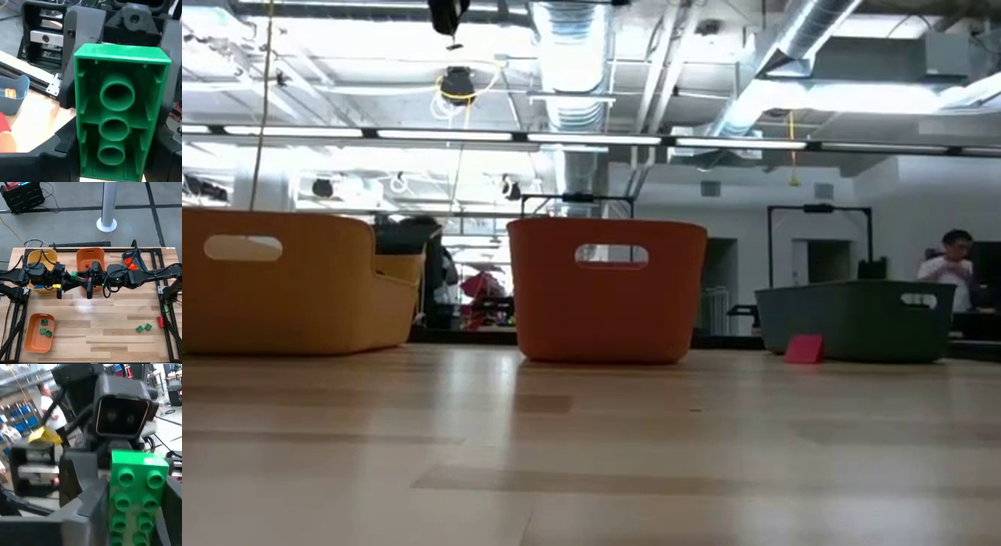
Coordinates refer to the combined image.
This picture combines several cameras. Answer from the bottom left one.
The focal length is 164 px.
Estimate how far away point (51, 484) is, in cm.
16.1
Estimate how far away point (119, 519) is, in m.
0.091
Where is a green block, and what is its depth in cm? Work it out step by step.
Position in the image: (137, 490)
Opposite edges: (108, 497), (160, 500)
Apparent size = √((160 - 108)² + (500 - 497)²) = 52 px
Real size ≈ 2.8 cm
Distance from the camera = focal length × real size / apparent size = 164 × 2.8 / 52 = 8.8 cm
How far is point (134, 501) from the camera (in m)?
0.090
